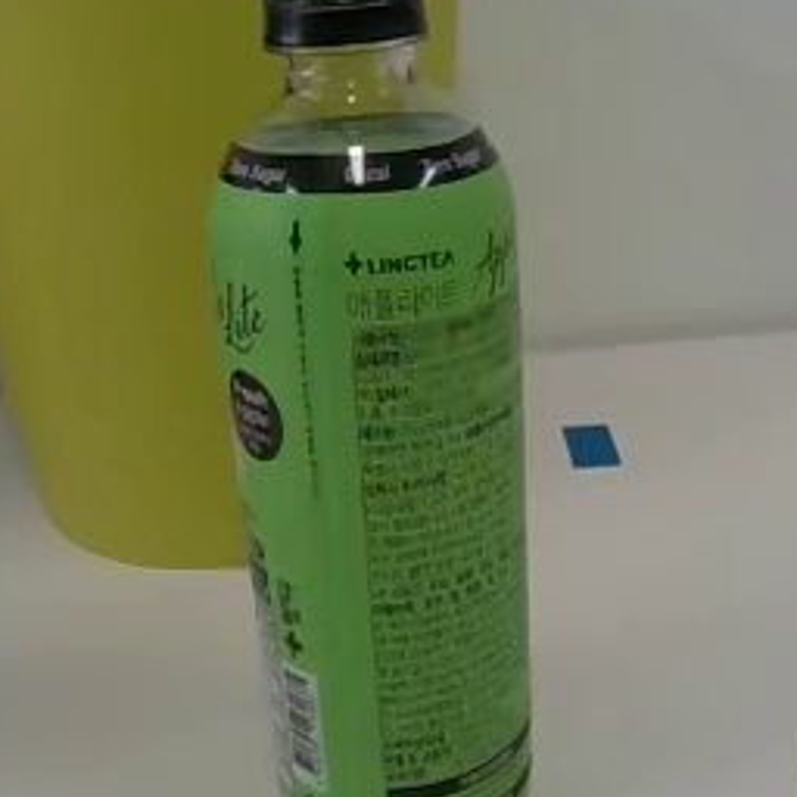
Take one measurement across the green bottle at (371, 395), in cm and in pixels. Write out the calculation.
Actual span: about 5.9 cm
Opposite edges: (232, 406), (518, 384)
Apparent span = sqrt((518 - 232)^2 + (406 - 384)^2) = 287 px
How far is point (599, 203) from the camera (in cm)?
56.0
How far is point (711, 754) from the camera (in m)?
0.32
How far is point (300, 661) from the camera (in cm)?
26.7
